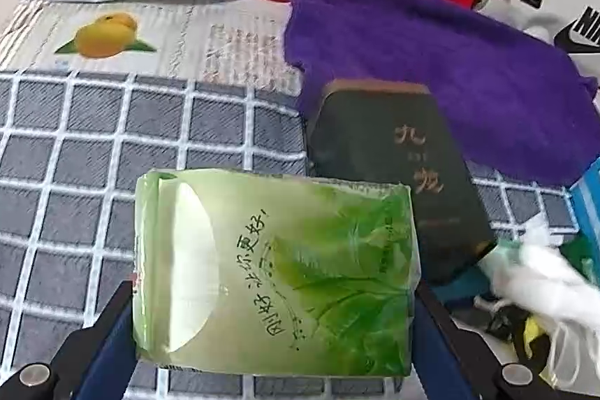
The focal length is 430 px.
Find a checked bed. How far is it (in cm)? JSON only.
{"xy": [2, 182], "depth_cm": 23.8}
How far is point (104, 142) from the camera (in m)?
0.27
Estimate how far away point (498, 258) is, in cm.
23.2
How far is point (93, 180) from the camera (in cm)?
25.3
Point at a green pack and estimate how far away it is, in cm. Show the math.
Position in the image: (274, 273)
Edges: (273, 375), (278, 176)
Size in the image = √((278 - 273)² + (375 - 176)²) = 199 px
Actual size ≈ 4.9 cm
Depth = focal length × actual size / size in the image = 430 × 4.9 / 199 = 10.6 cm
